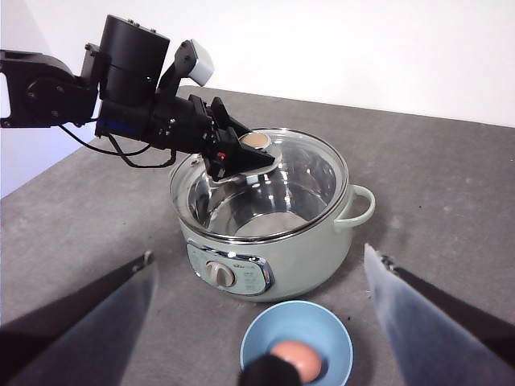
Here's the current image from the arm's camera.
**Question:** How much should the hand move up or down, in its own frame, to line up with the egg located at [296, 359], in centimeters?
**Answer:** In gripper coordinates, the vertical correction needed to align with the egg located at [296, 359] is 24.1 centimeters down.

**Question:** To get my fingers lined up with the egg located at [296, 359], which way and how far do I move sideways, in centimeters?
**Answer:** About 3.6 centimeters to the right.

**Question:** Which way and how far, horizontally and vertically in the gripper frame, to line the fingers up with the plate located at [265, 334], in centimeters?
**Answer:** In the gripper's own frame, pointing the fingers straight at the plate located at [265, 334] calls for a shift of 0.3 centimeters to the right and 24.1 centimeters down.

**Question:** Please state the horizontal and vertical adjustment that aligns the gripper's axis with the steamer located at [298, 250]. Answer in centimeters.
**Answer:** The gripper should go 4.0 centimeters to the right and 14.0 centimeters down.

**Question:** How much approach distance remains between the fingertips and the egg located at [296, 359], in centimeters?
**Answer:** I'd say 18.7 centimeters.

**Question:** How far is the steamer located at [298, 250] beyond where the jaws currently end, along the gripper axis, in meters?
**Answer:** Close to 0.246 meters.

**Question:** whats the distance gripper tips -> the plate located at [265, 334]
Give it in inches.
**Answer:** Approximately 12.9 inches.

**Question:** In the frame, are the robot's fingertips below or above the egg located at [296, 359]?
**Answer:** In the frame, the robot's fingertips are above the egg located at [296, 359].

